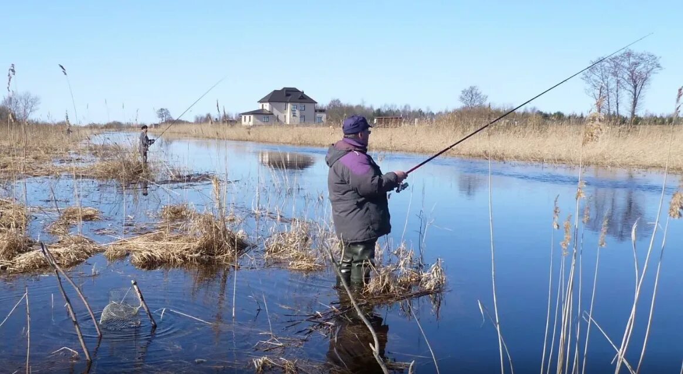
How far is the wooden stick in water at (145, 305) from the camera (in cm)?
366.4
